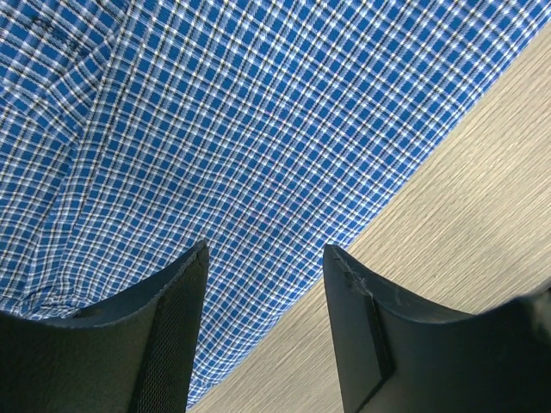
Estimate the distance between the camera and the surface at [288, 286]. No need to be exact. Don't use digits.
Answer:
seven inches
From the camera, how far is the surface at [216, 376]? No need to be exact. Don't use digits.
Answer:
eight inches
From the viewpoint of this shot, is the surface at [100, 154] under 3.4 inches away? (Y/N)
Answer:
N
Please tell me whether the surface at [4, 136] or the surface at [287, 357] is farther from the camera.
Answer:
the surface at [287, 357]
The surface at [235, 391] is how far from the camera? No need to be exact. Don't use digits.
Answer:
ten inches
